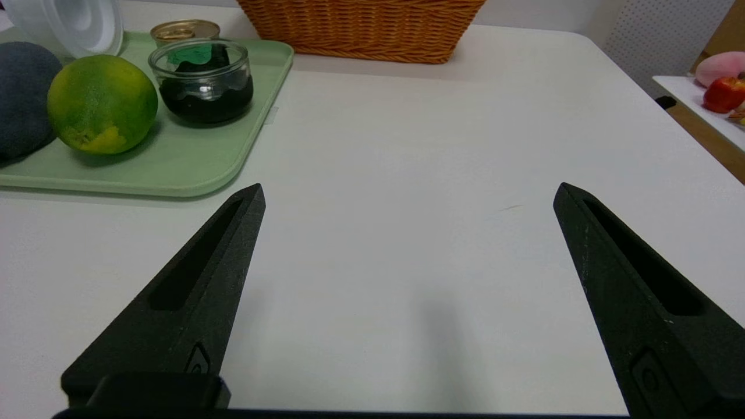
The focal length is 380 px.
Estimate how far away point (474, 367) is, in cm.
18.2
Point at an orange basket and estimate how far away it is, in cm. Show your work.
Position in the image: (407, 31)
Edges: (257, 31), (464, 31)
Apparent size = 464 − 257 = 207 px
Real size ≈ 23.6 cm
Distance from the camera = focal length × real size / apparent size = 380 × 23.6 / 207 = 43.3 cm
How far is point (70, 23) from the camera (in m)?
0.355
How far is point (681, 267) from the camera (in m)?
0.237
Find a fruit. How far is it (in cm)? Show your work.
Position in the image: (102, 98)
Edges: (102, 55), (102, 153)
Apparent size = 153 − 55 = 98 px
Real size ≈ 6.7 cm
Distance from the camera = focal length × real size / apparent size = 380 × 6.7 / 98 = 26.0 cm
